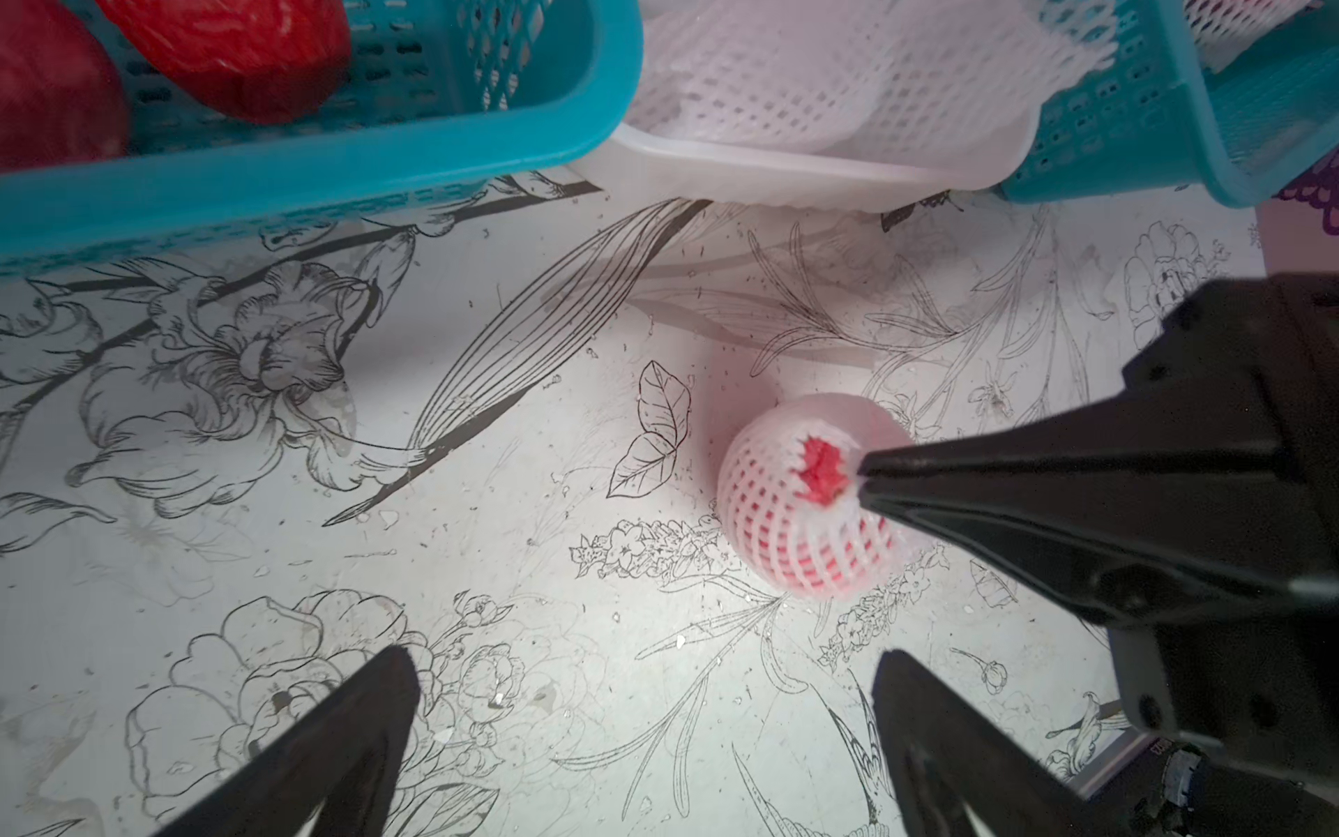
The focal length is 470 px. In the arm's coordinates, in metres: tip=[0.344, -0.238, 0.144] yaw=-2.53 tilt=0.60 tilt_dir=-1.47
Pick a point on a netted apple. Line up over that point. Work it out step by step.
Netted apple: at (775, 520)
Spot straight below the gripper: (558, 541)
Gap right in the image ≈ 0.072 m
Gap up in the image ≈ 0.016 m
Image right, in the arm's axes = (cos(yaw), sin(yaw)) = (cos(-2.53), sin(-2.53)) = (-0.819, -0.574)
Image up, in the arm's axes = (-sin(yaw), cos(yaw)) = (0.574, -0.819)
Move = gap right × image right + gap up × image up = 0.072 × (-0.819, -0.574) + 0.016 × (0.574, -0.819) = (-0.050, -0.054) m
Goal = tip + move = (0.344, -0.238) + (-0.050, -0.054) = (0.294, -0.292) m
Length of the move = √((-0.050)² + (-0.054)²) = 0.074 m
Lined up already (within 0.02 m)? 0.074 ≥ 0.02, so no
